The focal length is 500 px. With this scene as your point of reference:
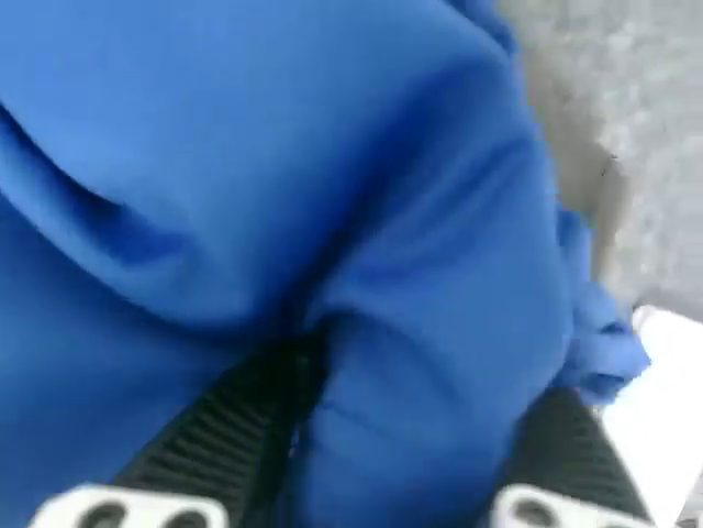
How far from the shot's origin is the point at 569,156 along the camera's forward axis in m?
0.180

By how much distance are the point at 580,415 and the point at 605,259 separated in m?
0.114

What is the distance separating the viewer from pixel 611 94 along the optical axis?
0.585 ft

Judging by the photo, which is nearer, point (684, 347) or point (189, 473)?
point (189, 473)

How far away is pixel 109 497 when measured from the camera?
0.073 m

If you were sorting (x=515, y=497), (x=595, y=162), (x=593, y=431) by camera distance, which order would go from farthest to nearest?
1. (x=595, y=162)
2. (x=593, y=431)
3. (x=515, y=497)

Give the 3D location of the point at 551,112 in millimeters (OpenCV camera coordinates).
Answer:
(72, -51, 175)

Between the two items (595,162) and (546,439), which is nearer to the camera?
(546,439)

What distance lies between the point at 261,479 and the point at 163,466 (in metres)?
0.017

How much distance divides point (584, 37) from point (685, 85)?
4.7 centimetres

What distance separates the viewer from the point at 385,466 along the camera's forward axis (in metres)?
0.094

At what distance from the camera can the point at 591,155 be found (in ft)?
0.598

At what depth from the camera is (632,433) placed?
218mm

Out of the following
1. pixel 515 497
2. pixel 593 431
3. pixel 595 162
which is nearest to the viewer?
pixel 515 497

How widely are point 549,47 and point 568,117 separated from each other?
24 mm

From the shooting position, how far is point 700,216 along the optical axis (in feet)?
0.654

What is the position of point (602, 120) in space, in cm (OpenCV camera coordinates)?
(9.2, -5.0, 18.0)

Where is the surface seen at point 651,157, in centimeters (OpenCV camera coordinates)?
(11.5, -3.8, 18.9)

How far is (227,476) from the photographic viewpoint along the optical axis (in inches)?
3.30

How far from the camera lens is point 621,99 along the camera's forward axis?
0.180 m
